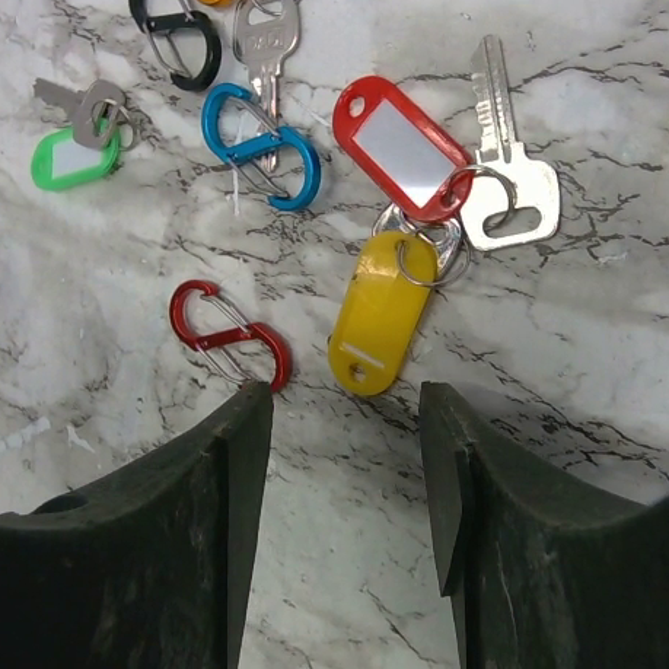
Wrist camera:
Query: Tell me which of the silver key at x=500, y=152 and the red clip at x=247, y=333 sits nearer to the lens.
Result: The silver key.
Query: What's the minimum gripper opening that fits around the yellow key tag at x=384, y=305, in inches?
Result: 0.8 in.
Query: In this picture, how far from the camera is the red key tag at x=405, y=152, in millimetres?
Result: 154 mm.
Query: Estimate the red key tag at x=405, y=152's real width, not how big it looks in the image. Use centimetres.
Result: 2.2 cm.
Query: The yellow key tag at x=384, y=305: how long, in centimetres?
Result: 4.7 cm.
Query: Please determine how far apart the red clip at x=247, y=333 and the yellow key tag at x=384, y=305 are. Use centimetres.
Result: 5.2 cm.
